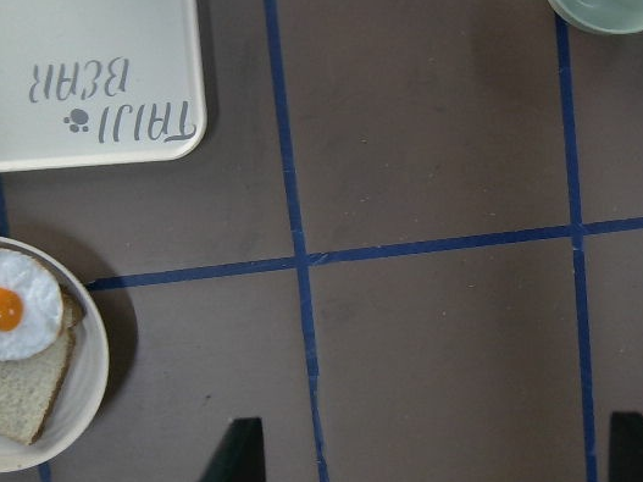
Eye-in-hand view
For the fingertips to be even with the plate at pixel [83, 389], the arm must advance 312 millimeters.
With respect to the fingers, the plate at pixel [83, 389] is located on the left.
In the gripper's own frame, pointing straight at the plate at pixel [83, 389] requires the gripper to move down.
